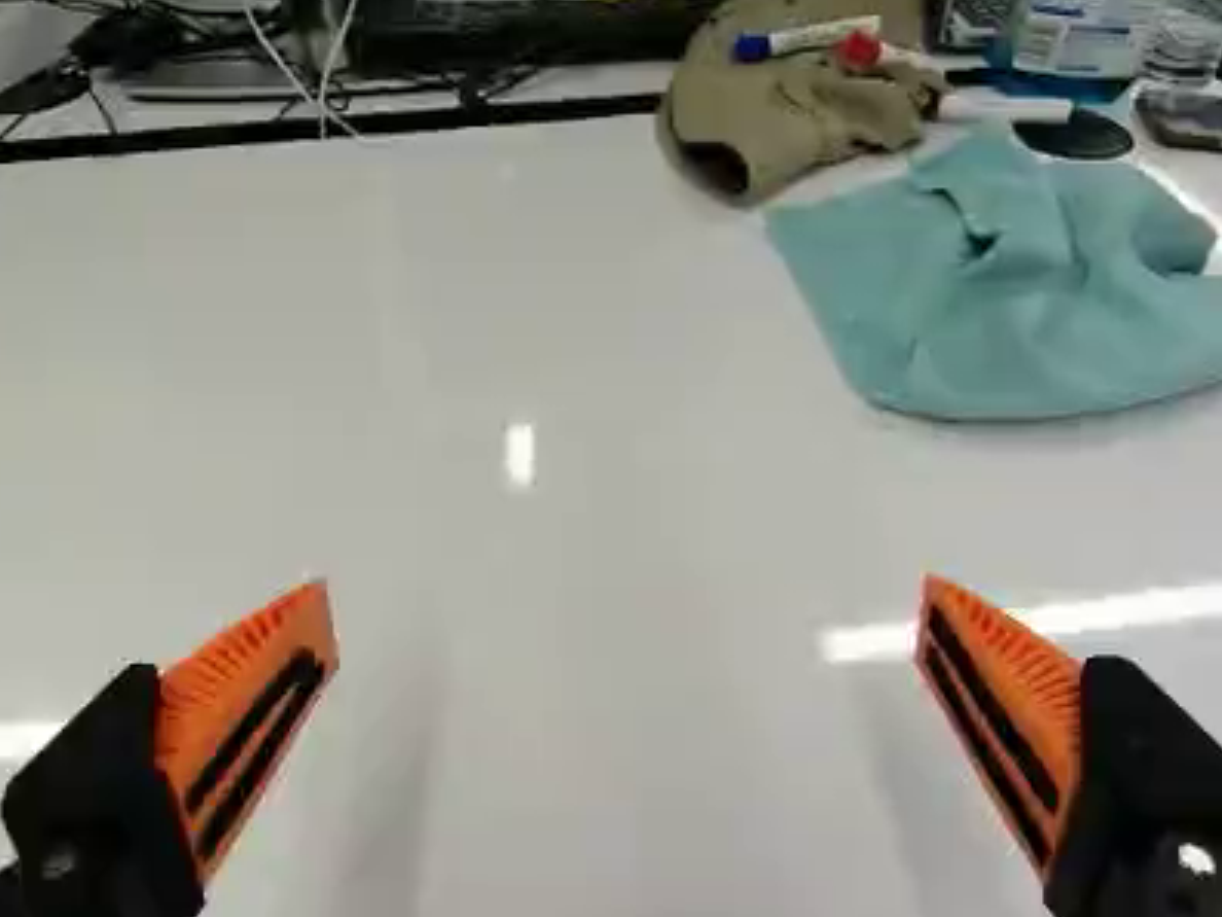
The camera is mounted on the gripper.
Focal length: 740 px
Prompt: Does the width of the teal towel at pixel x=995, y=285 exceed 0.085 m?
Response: Yes

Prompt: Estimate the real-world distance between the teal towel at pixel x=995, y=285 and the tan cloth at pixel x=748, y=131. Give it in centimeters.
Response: 22.3 cm

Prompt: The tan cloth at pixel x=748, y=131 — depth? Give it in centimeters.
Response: 51.3 cm

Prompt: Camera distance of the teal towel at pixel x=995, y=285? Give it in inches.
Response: 14.4 in

